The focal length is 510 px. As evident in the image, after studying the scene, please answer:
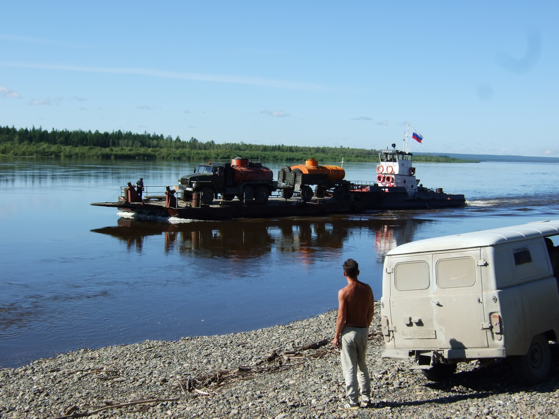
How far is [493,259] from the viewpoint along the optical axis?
6078 mm

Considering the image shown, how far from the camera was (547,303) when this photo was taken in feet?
21.5

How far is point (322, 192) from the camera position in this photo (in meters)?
35.3

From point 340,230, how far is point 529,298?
22.2 m

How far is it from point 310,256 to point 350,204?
15.1 metres

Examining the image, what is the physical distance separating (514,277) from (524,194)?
5717 centimetres

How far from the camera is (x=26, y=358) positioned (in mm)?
9312

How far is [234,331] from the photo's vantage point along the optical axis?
11.0m

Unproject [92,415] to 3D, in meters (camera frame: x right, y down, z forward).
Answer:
(-2.35, 2.59, 6.44)

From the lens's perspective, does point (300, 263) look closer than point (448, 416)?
No

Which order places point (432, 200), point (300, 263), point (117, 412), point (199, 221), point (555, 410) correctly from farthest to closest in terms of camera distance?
point (432, 200), point (199, 221), point (300, 263), point (117, 412), point (555, 410)

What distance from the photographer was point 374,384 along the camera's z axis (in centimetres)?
673

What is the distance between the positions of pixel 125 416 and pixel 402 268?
3.96 meters

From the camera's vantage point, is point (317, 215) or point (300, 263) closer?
point (300, 263)

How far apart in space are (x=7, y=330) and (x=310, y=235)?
1731 centimetres

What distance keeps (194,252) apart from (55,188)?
28.3 meters

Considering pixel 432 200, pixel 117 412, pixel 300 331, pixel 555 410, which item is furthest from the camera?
pixel 432 200

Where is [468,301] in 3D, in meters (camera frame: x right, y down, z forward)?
(2.28, 1.11, 6.19)

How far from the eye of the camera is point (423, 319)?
21.5ft

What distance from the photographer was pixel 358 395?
19.7 ft

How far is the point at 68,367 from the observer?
8508mm

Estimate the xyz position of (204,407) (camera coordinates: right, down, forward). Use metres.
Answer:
(-0.93, 2.47, 6.36)

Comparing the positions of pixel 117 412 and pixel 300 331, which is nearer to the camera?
pixel 117 412
